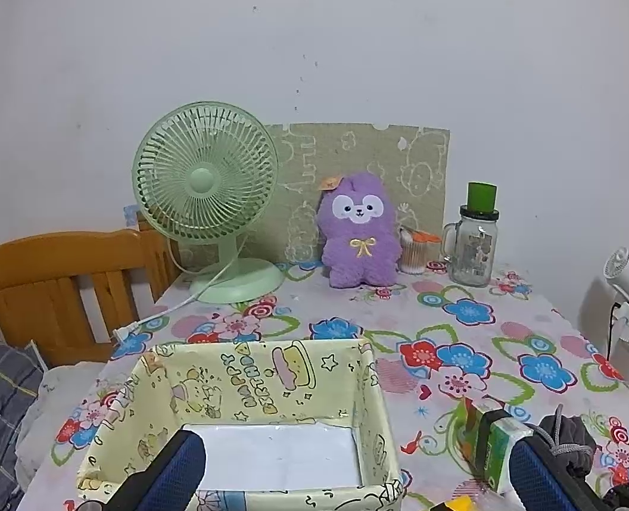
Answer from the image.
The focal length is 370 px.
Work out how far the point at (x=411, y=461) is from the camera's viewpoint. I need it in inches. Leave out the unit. 10.9
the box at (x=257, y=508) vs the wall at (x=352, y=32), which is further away wall
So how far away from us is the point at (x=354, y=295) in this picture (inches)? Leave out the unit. 24.0
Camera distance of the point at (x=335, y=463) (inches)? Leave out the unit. 10.6
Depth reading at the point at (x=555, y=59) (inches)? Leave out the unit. 23.9
